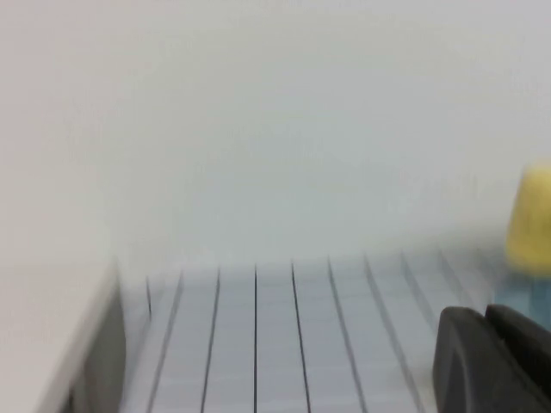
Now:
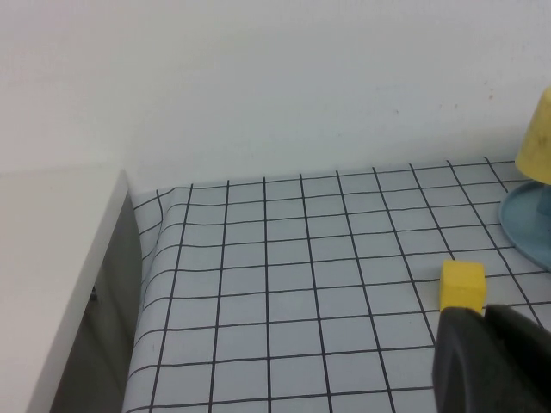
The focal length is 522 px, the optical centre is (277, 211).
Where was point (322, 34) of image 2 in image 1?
[310, 102]
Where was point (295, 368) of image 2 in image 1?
out of view
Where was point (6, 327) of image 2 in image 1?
out of view
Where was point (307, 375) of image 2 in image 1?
out of view
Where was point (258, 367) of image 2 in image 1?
out of view
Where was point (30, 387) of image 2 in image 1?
out of view
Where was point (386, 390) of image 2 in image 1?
out of view
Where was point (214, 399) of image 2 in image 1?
out of view
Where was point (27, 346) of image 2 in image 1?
out of view
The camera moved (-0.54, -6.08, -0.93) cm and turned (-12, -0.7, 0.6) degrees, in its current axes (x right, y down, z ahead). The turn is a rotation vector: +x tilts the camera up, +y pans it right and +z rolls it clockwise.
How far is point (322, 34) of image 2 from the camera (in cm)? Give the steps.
Same point in image 1: (310, 102)
Lens distortion: small
With the camera's turn undone = (310, 102) rotated by (12, 0.7, -0.6) degrees = (317, -20)
Disparity in y = -20 − 34 = -54 px
Pixels from centre = -20 − 211 = -231 px
Depth = (focal length × move down − pixels from centre × move ahead) ÷ disparity = (522 × (-6.08) − (-231) × (-0.93)) ÷ (-54) = (-3173.76 − 214.83) ÷ (-54) = -3388.59 ÷ (-54) = 62.8 cm
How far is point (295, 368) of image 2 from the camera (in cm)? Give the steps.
Same point in image 1: out of view, so can't triangulate
Estimated depth ≈ 46.7 cm
